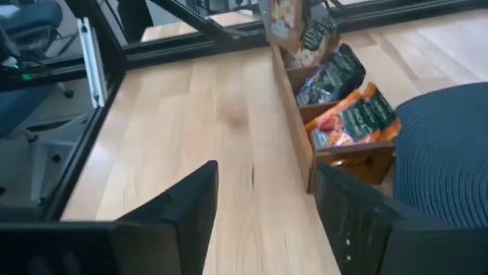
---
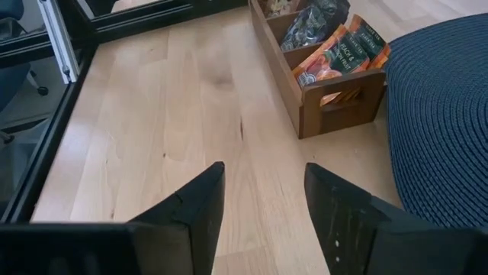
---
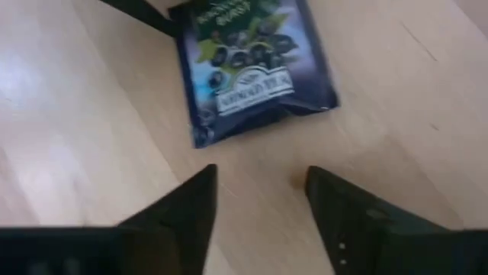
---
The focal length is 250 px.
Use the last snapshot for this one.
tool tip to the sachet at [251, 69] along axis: 0.008 m
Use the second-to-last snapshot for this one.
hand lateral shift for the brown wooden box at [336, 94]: 0.070 m to the right
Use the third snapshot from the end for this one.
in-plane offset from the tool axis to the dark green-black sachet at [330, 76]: 0.093 m to the right / 0.019 m up
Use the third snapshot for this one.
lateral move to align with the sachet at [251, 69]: 0.007 m to the left
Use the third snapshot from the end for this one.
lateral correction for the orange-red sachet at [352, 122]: 0.098 m to the right
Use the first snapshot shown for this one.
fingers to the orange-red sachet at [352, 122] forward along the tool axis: 0.142 m
